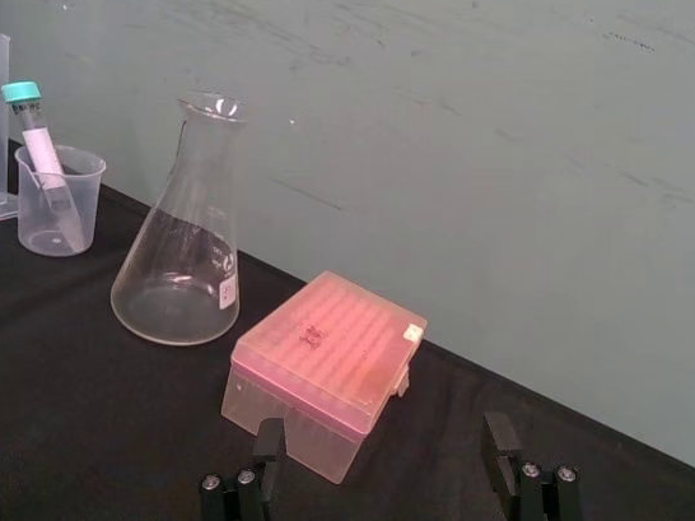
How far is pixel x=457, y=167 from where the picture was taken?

0.637m.

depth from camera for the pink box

0.280m.

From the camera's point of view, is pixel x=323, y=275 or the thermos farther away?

Not found.

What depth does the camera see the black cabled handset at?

Not in view.

